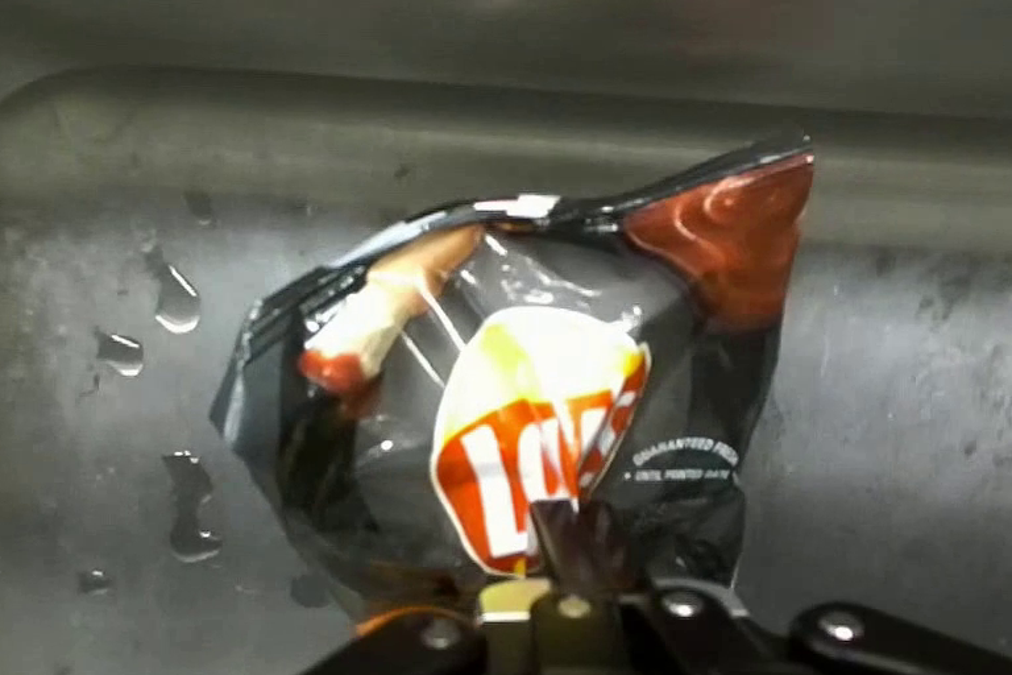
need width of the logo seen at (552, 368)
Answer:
The width across the logo seen at (552, 368) works out to 3.1 cm.
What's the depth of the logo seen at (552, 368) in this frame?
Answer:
The picture puts the logo seen at (552, 368) at a depth of 16.3 cm.
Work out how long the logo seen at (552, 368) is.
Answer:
Tip to tip, the logo seen at (552, 368) measures about 4.5 cm.
